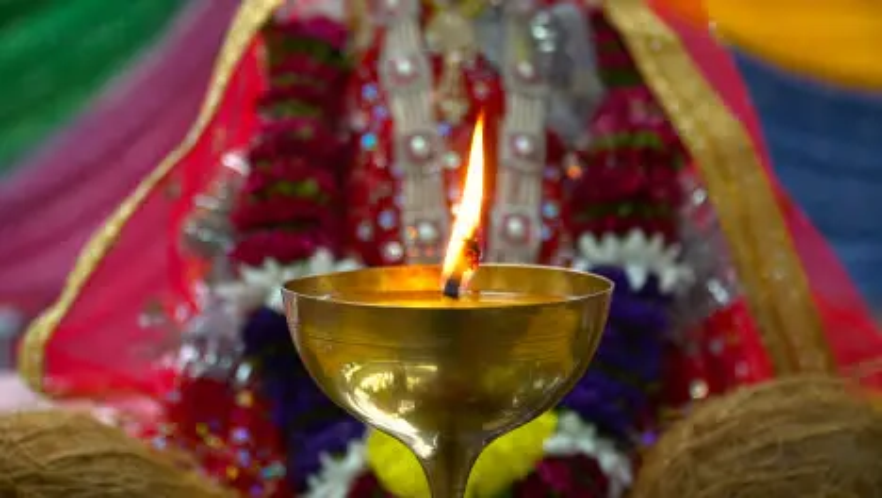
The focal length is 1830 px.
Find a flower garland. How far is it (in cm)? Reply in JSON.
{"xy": [294, 148], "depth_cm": 108.6}
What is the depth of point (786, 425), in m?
0.889
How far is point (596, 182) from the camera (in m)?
1.058
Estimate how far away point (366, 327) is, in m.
0.670
